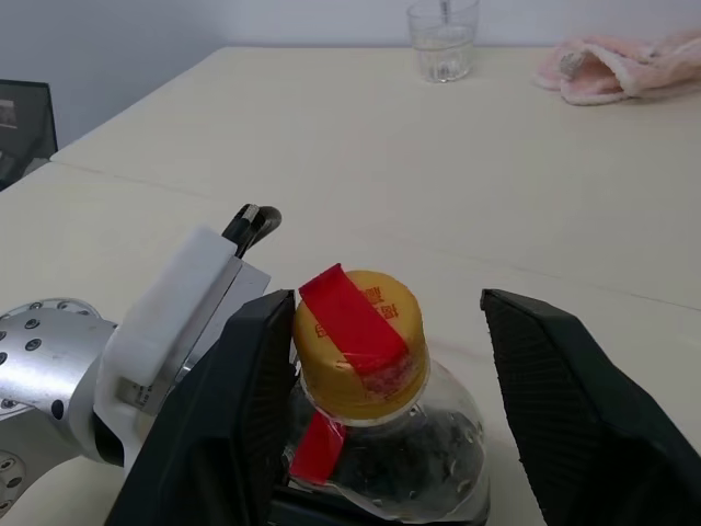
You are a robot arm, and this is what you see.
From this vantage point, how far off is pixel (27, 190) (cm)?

Somewhere near 55.6 cm.

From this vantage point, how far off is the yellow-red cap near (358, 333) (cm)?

Somewhere near 8.8 cm.

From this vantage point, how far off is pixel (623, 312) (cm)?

Somewhere near 26.5 cm.

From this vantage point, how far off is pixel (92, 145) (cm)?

Somewhere near 61.3 cm.

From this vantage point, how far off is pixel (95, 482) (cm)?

Somewhere near 26.0 cm.

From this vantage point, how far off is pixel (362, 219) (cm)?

Somewhere near 37.6 cm.

